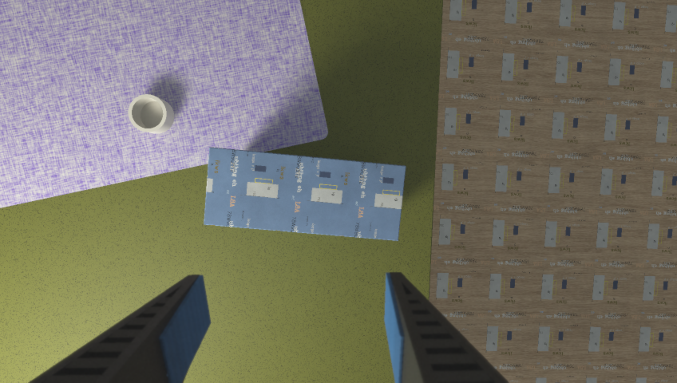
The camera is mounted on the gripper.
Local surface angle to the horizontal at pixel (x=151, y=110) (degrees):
0 deg
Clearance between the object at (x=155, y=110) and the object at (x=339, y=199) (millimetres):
107 mm
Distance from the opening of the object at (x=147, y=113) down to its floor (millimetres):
24 mm
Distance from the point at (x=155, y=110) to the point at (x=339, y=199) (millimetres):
323 mm
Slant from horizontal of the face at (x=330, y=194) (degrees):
0 deg
